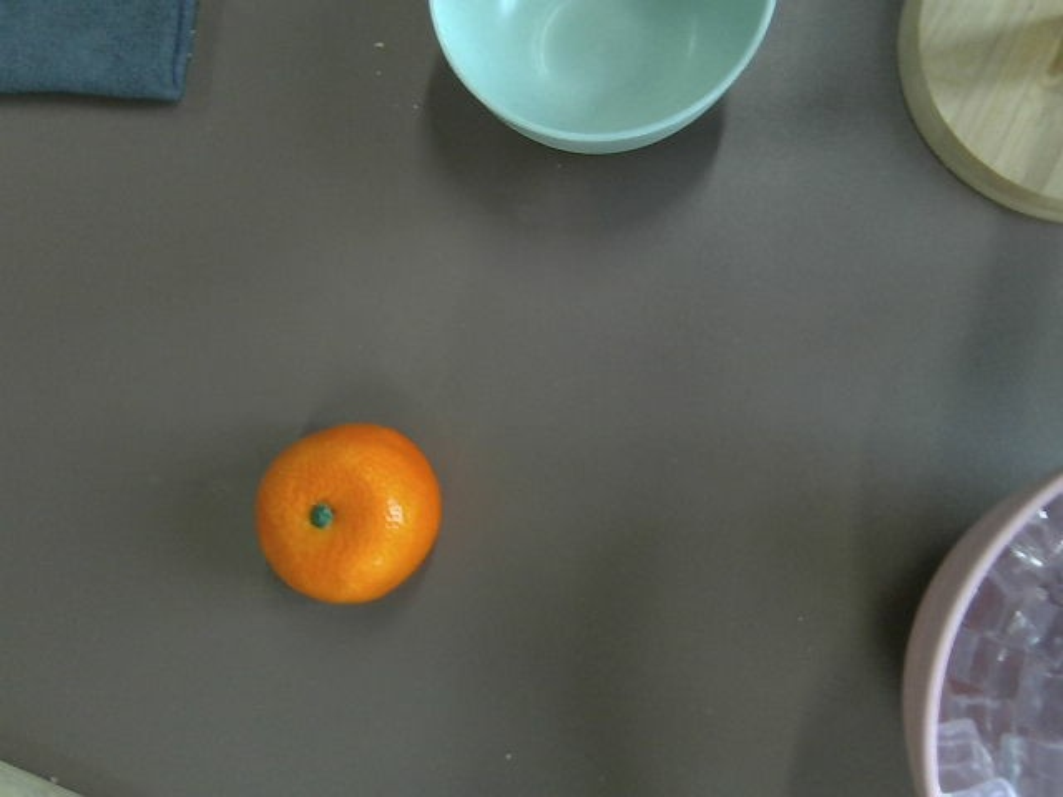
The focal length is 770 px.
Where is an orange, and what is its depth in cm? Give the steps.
Pixel: (349, 507)
Edge pixels: (256, 513), (440, 513)
Size in pixels = 440 - 256 = 184 px
True size ≈ 7.1 cm
Depth = focal length * true size / size in pixels = 770 * 7.1 / 184 = 29.7 cm
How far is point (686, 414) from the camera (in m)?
0.333
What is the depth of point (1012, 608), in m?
0.281
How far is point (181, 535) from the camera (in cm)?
35.2
